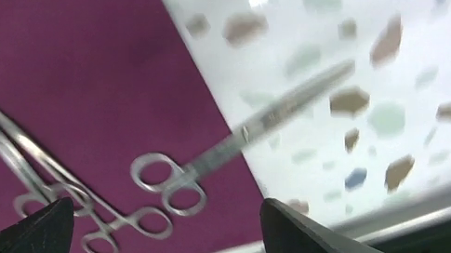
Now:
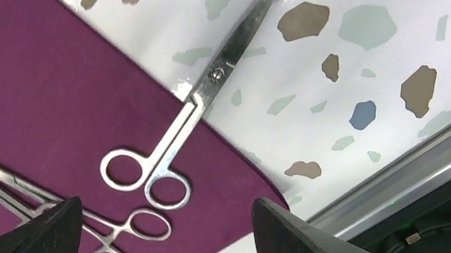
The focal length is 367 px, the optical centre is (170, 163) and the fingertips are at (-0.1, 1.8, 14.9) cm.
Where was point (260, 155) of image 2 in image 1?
[270, 188]
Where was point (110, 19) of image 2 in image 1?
[205, 48]
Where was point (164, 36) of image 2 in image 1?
[242, 77]
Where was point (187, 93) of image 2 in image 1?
[237, 125]
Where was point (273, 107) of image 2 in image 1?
[297, 156]
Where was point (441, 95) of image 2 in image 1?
[410, 178]
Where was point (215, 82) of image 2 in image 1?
[264, 125]
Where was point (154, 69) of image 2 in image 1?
[222, 98]
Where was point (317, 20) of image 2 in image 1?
[358, 102]
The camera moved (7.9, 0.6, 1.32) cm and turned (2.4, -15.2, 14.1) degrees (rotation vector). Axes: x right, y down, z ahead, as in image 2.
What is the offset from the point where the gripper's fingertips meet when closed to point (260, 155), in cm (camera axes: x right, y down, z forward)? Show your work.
In image 1: (270, 188)
Lens distortion: small
Without the rotation = (270, 188) rotated by (-2.4, 15.2, -14.1) degrees = (391, 166)
Parallax in x = 391 - 260 = 131 px
Pixels from centre = 391 - 170 = 221 px
Depth = (focal length × move right - pixels from centre × move ahead) / parallax = (367 × 7.9 - 221 × 1.32) / 131 = (2899.3 - 291.72) / 131 = 2607.58 / 131 = 19.9 cm
Right of the camera = (x - centre x) × depth / focal length = (260 - 170) × 19.9 / 367 = 4.9 cm
Down from the camera = (y - centre y) × depth / focal length = (155 - 163) × 19.9 / 367 = -0.4 cm
Offset = (right, down, depth) - fingertips = (4.9, -0.4, 19.9) - (-0.1, 1.8, 14.9) = (5.0, -2.2, 5.0) cm
Between the fingers? no
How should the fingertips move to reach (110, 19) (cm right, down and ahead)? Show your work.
In image 1: (205, 48)
Lens distortion: small
Without the rotation = (205, 48) rotated by (-2.4, 15.2, -14.1) degrees = (277, 42)
Parallax in x = 277 - 110 = 167 px
Pixels from centre = 277 - 170 = 107 px
Depth = (focal length × move right - pixels from centre × move ahead) / parallax = (367 × 7.9 - 107 × 1.32) / 167 = (2899.3 - 141.24) / 167 = 2758.06 / 167 = 16.5 cm
Right of the camera = (x - centre x) × depth / focal length = (110 - 170) × 16.5 / 367 = -2.7 cm
Down from the camera = (y - centre y) × depth / focal length = (19 - 163) × 16.5 / 367 = -6.5 cm
Offset = (right, down, depth) - fingertips = (-2.7, -6.5, 16.5) - (-0.1, 1.8, 14.9) = (-2.6, -8.3, 1.6) cm
Between the fingers? no
